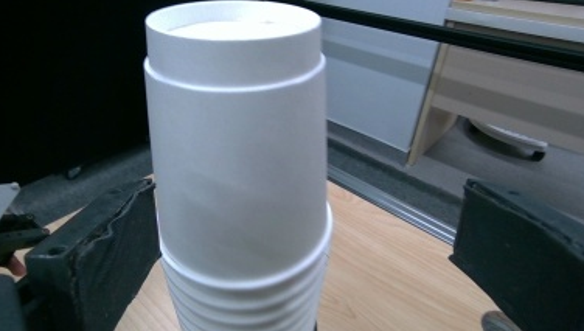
Q: what depth is the spot at (535,39) at
Measure in cm. Leave out the unit.
A: 115.3
Q: Find the distance between the spot at (441,310) and the camera. Measure in cm. Leave out the unit.
A: 41.0
Q: Please report the distance between the lens and the spot at (476,157). Measure in cm. Leave out the unit.
A: 175.5
Q: How far is the spot at (441,310) located from the spot at (535,39)? Measure in cm. Leave out the unit.
A: 113.4
Q: Along the viewing direction, how far away is the spot at (333,84)? Measure in cm. Leave out the unit.
A: 173.6
Q: What's the camera's distance to the spot at (563,263)? Measure in cm. Leave out the unit.
A: 6.6
